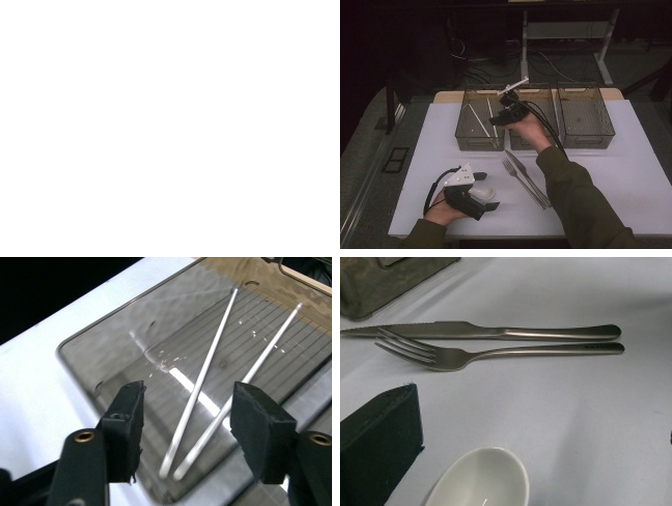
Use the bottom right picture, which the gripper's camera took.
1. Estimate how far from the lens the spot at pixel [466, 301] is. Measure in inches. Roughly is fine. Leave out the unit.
10
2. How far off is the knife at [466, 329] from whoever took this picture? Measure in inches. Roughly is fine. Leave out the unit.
9
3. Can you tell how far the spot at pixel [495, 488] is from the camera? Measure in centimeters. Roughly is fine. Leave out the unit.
14
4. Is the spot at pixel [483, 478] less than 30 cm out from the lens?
yes
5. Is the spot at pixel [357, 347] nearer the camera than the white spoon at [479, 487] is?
no
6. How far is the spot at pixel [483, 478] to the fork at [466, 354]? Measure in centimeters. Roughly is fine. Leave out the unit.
10
